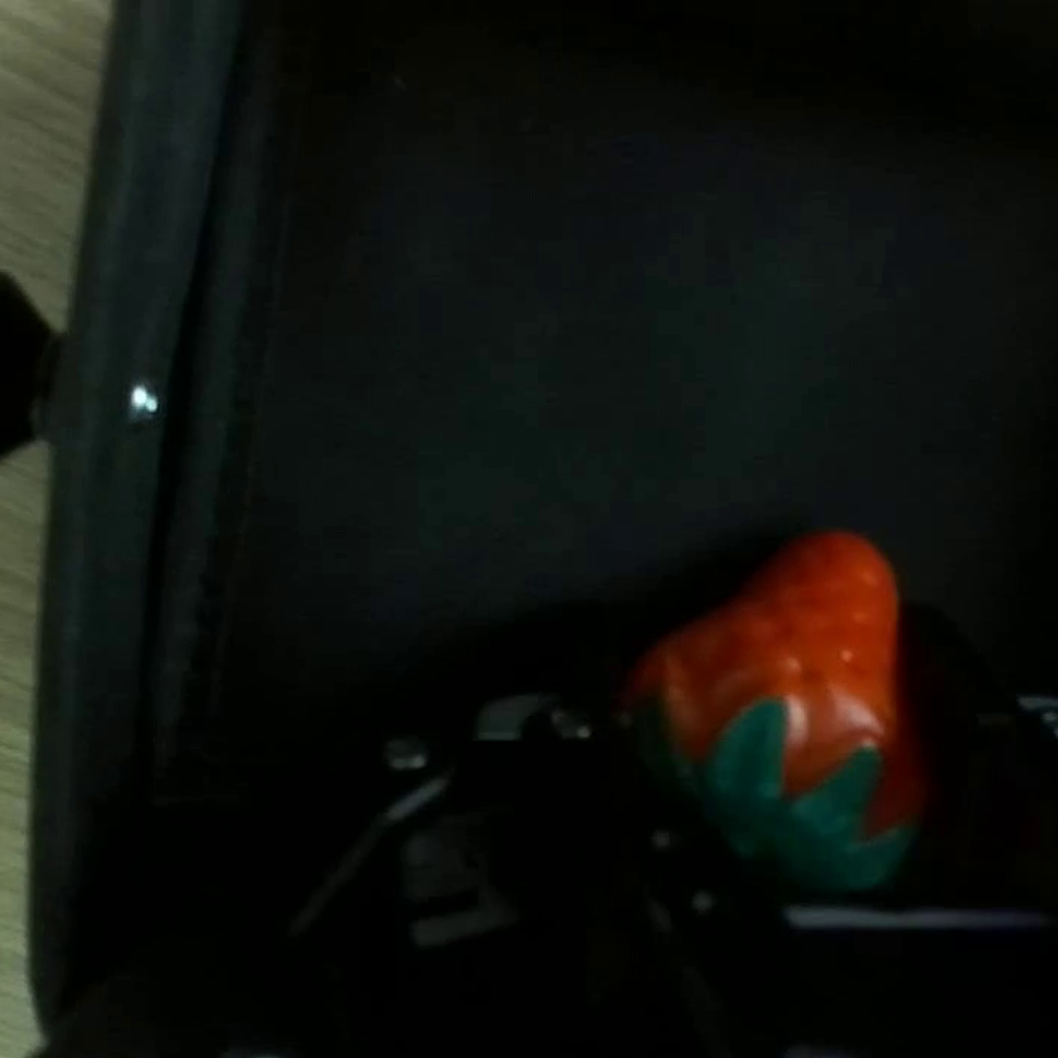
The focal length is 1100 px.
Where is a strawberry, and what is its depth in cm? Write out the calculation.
Location: (764, 689)
Edges: (725, 603), (907, 842)
Span in pixels = √((907 − 725)² + (842 − 603)²) = 300 px
Physical span ≈ 3.8 cm
Depth = focal length × physical span / span in pixels = 1100 × 3.8 / 300 = 13.9 cm
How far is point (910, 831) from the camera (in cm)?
14.0
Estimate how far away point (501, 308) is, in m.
0.167
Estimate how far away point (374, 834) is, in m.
0.104
